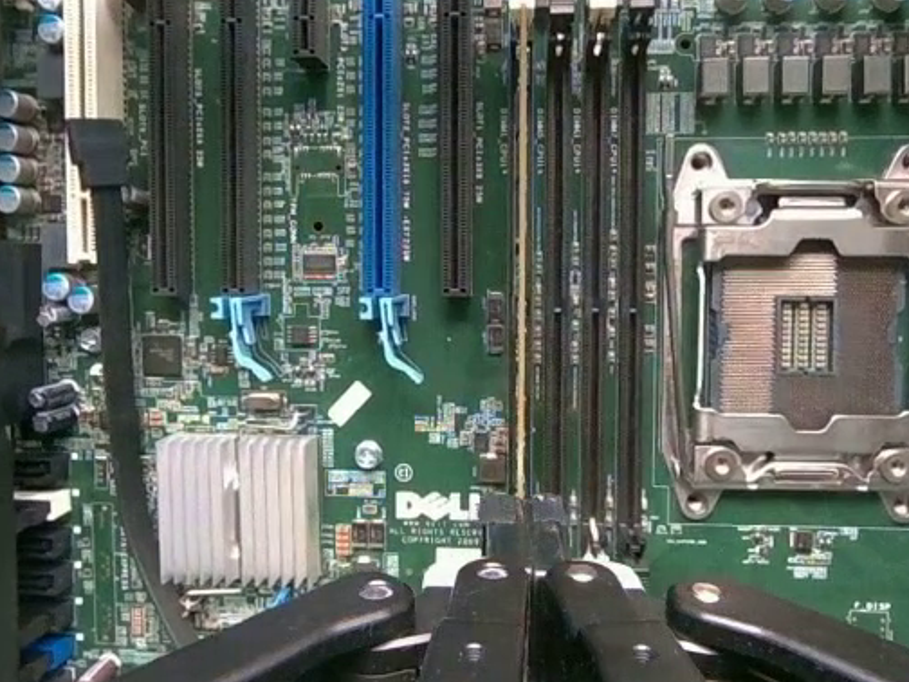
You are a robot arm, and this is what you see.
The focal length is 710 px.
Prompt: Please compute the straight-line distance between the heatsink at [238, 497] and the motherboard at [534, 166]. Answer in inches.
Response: 5.0 in

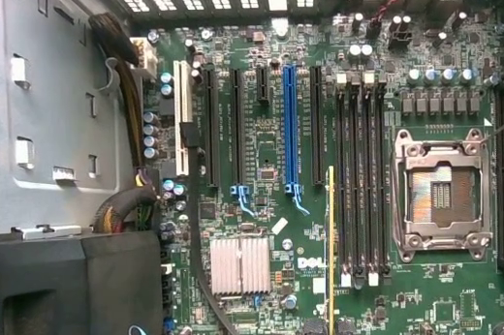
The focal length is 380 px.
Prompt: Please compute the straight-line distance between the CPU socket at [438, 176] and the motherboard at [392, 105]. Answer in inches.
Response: 2.6 in

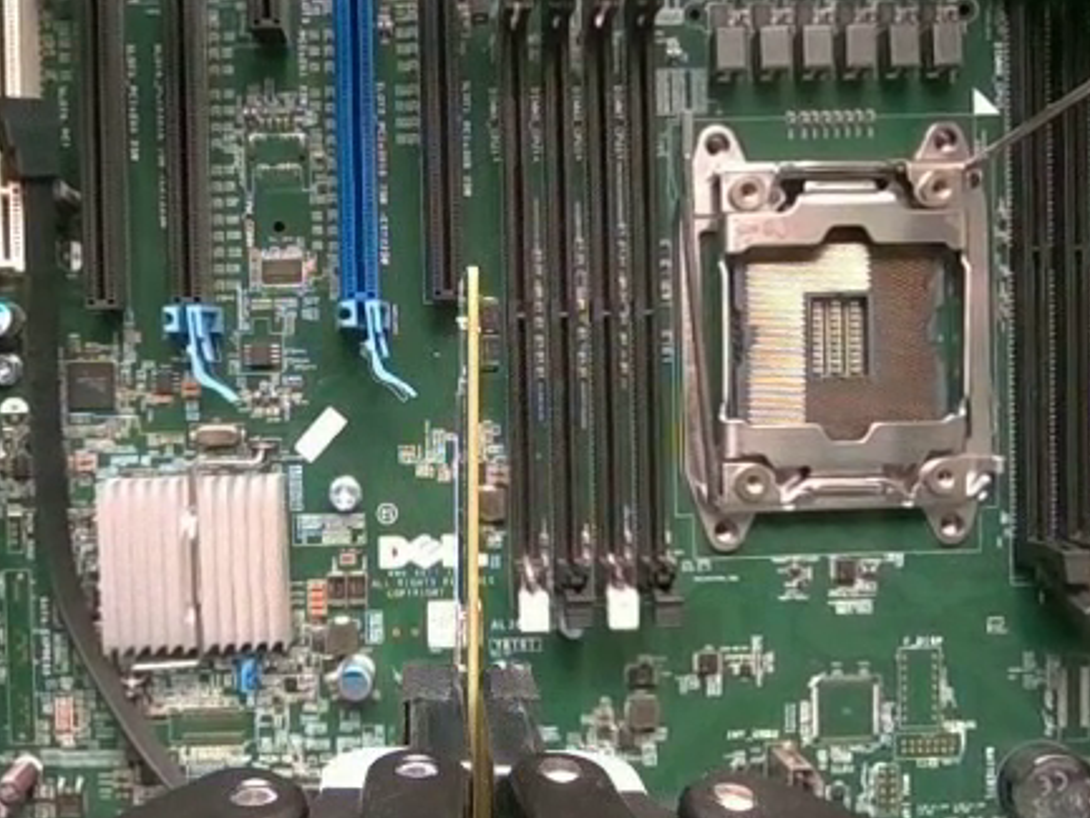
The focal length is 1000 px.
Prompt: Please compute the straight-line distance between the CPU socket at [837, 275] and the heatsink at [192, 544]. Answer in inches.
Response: 6.7 in

